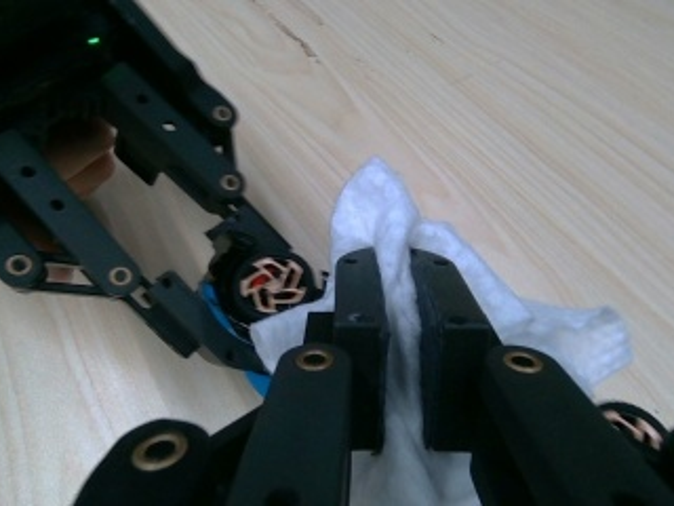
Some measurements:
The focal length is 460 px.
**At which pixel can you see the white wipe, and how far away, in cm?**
(533, 329), 10.6 centimetres

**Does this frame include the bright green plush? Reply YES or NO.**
NO.

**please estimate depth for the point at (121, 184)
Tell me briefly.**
Maybe 22.6 centimetres.

